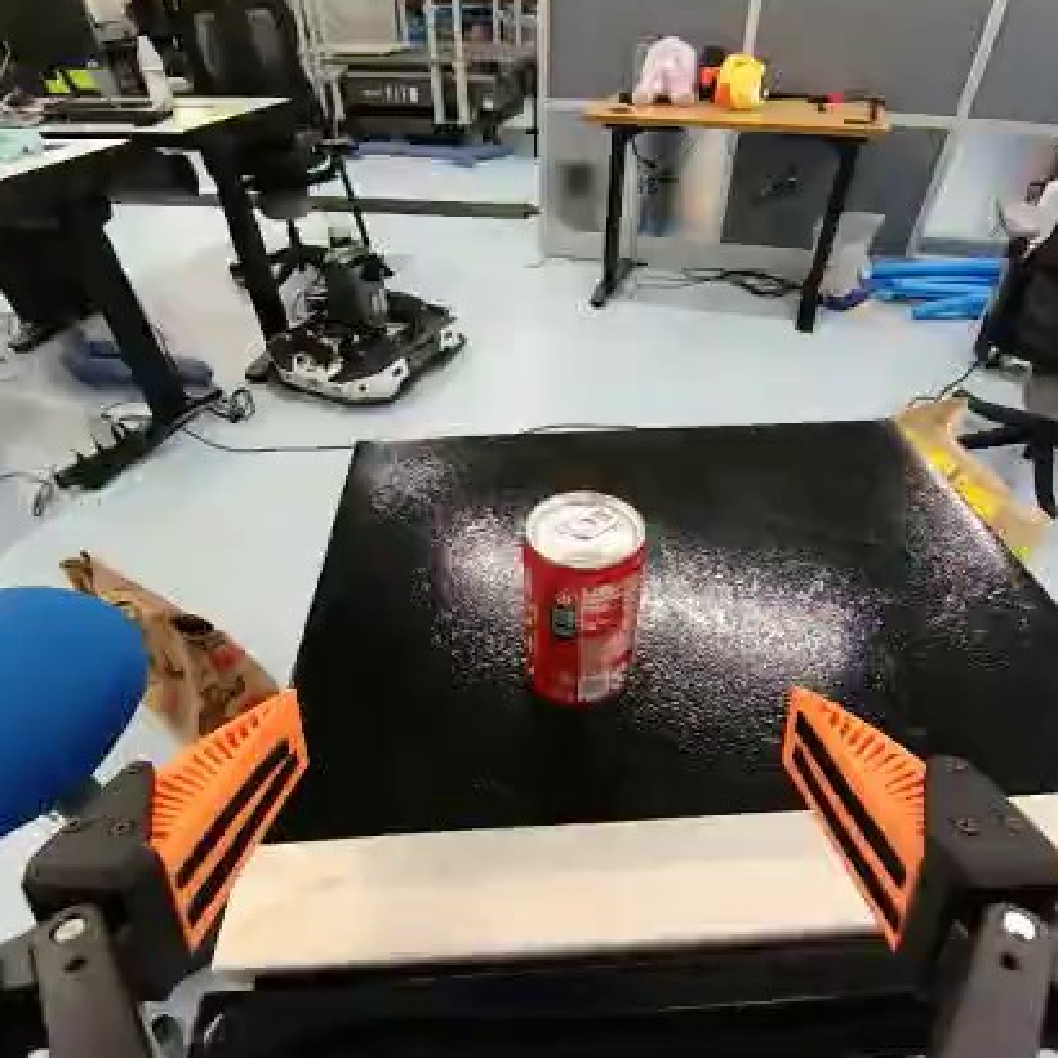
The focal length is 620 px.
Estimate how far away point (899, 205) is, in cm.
261.5
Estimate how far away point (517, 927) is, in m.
0.255
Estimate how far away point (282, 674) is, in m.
1.330
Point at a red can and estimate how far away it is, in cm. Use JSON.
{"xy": [584, 535], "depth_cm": 28.2}
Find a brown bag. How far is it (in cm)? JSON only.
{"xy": [207, 682], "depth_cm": 108.8}
